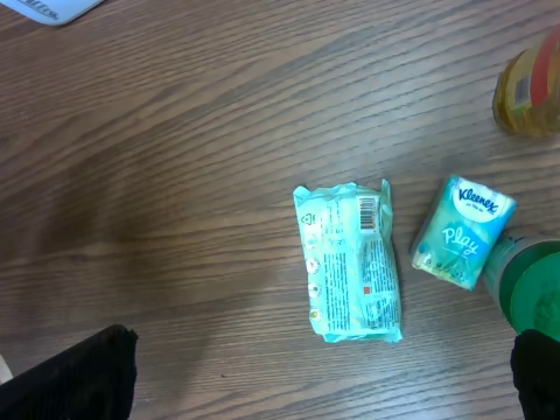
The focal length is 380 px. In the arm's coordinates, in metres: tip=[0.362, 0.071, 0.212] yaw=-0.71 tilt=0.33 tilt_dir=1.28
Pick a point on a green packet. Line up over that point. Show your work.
Green packet: at (344, 211)
Spot straight below the gripper: (370, 222)
Gap right in the picture ~ -0.020 m
Gap up in the picture ~ 0.006 m
Picture right, in the arm's axes = (cos(yaw), sin(yaw)) = (cos(-0.71), sin(-0.71)) = (0.758, -0.652)
Picture up, in the arm's axes = (-sin(yaw), cos(yaw)) = (0.652, 0.758)
Move = gap right * picture right + gap up * picture up = -0.020 * (0.758, -0.652) + 0.006 * (0.652, 0.758) = (-0.011, 0.018) m
Goal = tip + move = (0.362, 0.071) + (-0.011, 0.018) = (0.351, 0.089) m
Length of the move = sqrt((-0.011)**2 + 0.018**2) = 0.021 m
Already lined up (within 0.02 m)? 0.021 >= 0.02, so no
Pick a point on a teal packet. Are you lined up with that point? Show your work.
Teal packet: at (471, 210)
Spot straight below the gripper: (370, 222)
Gap right in the picture ~ 0.072 m
Gap up in the picture ~ 0.011 m
Picture right, in the arm's axes = (cos(yaw), sin(yaw)) = (cos(-0.71), sin(-0.71)) = (0.758, -0.652)
Picture up, in the arm's axes = (-sin(yaw), cos(yaw)) = (0.652, 0.758)
Move = gap right * picture right + gap up * picture up = 0.072 * (0.758, -0.652) + 0.011 * (0.652, 0.758) = (0.062, -0.039) m
Goal = tip + move = (0.362, 0.071) + (0.062, -0.039) = (0.424, 0.032) m
Length of the move = sqrt(0.062**2 + (-0.039)**2) = 0.073 m
Lined up (within 0.02 m)? 0.073 >= 0.02, so no
